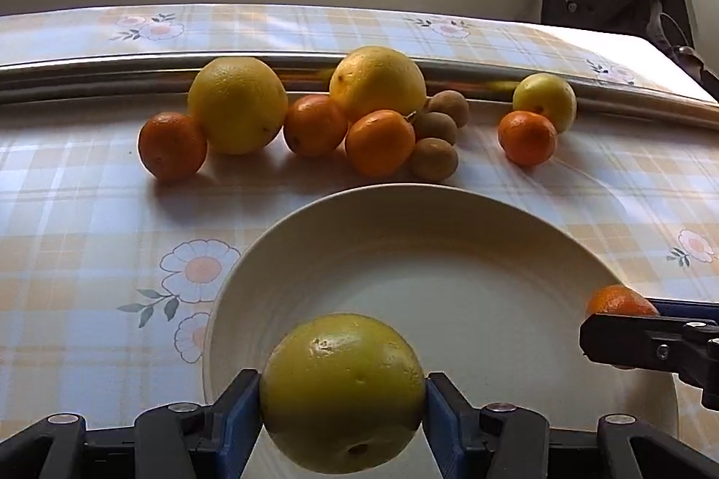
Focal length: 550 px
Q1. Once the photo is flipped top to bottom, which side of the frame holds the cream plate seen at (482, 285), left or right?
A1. right

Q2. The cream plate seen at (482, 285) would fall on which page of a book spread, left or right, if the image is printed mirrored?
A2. left

